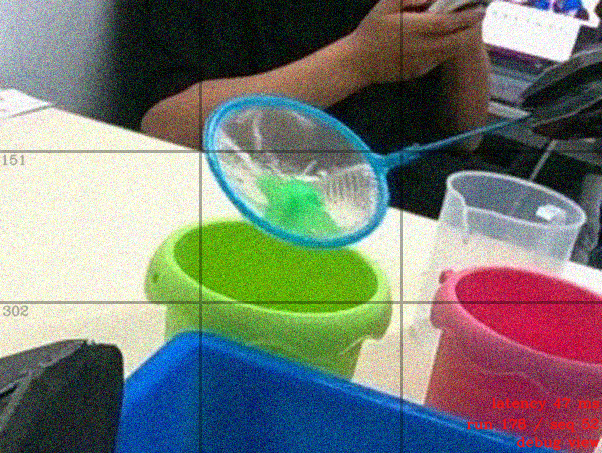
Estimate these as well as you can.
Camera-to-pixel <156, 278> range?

approx. 38.3 centimeters

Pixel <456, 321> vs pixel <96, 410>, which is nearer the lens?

pixel <96, 410>

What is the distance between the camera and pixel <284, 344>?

approx. 35.8 centimeters

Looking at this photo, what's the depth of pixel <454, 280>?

approx. 42.8 centimeters

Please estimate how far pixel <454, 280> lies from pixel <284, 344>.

approx. 11.5 centimeters

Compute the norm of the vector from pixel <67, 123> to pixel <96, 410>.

approx. 85.5 centimeters

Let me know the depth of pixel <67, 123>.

approx. 90.5 centimeters

